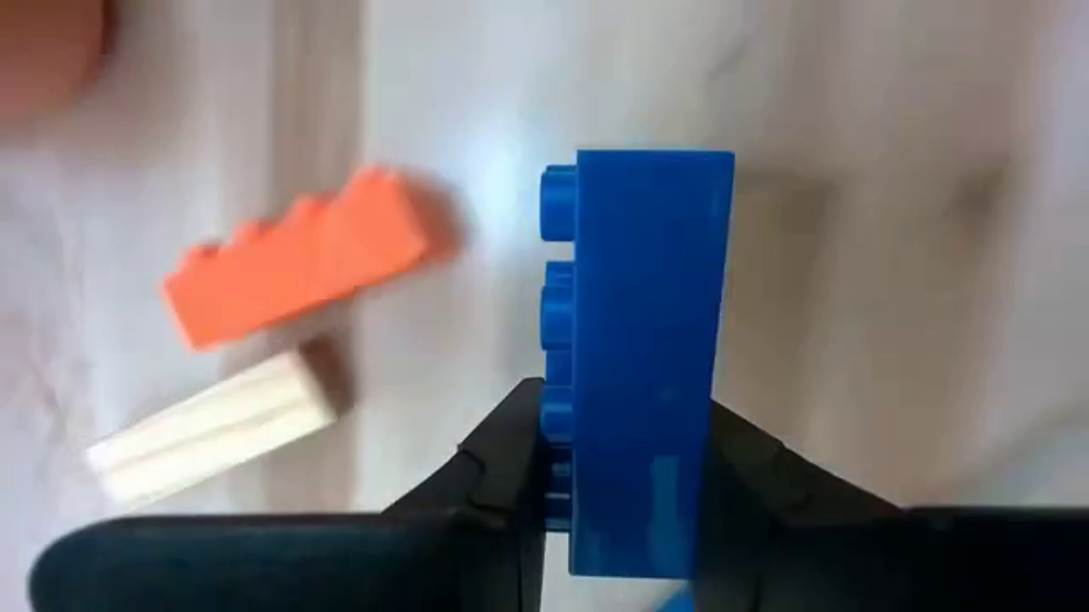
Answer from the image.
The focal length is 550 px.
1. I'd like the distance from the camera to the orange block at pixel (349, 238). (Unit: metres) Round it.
0.13 meters.
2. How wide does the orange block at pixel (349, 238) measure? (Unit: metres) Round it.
0.02 meters.
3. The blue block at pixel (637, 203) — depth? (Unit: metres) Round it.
0.07 meters.
